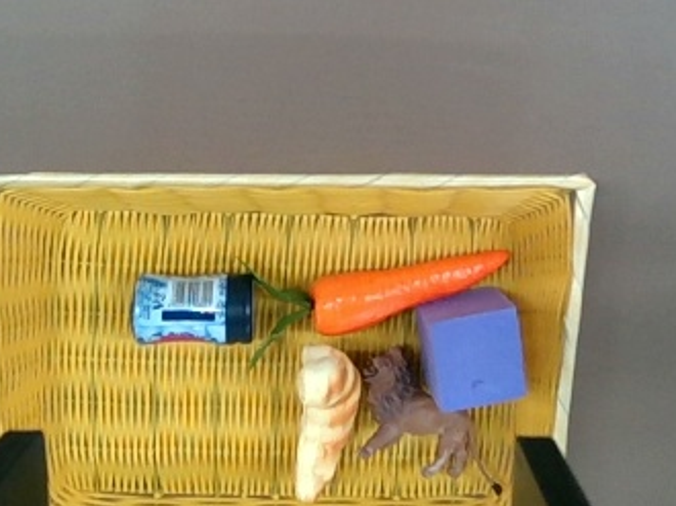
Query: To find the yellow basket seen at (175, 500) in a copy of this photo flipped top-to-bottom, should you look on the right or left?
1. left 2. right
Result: 1
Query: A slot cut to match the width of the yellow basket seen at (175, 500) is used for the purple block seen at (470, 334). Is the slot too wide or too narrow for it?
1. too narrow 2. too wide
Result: 2
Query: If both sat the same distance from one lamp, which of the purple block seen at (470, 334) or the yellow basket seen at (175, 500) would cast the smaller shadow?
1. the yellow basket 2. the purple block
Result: 2
